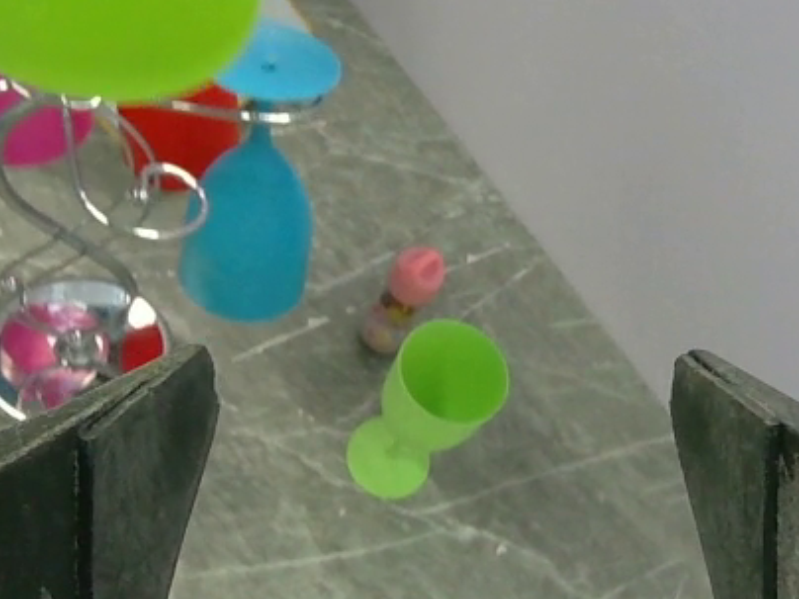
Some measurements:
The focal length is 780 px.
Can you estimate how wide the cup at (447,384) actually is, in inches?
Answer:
2.8 inches
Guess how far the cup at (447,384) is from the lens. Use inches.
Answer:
23.8 inches
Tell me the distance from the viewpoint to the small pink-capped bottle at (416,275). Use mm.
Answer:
636 millimetres
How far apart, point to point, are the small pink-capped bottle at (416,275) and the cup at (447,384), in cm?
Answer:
9.4 centimetres
